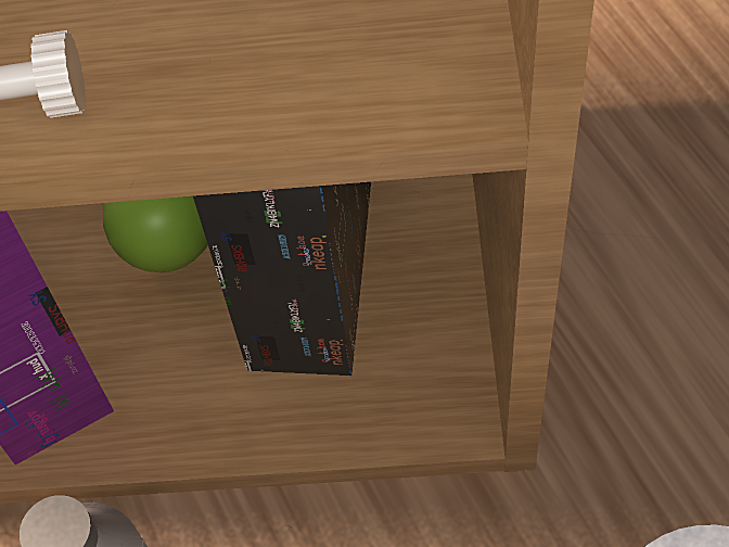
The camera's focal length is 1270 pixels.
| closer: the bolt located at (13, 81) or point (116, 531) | The bolt located at (13, 81) |
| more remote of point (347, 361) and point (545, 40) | Point (347, 361) |
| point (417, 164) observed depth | 43 centimetres |
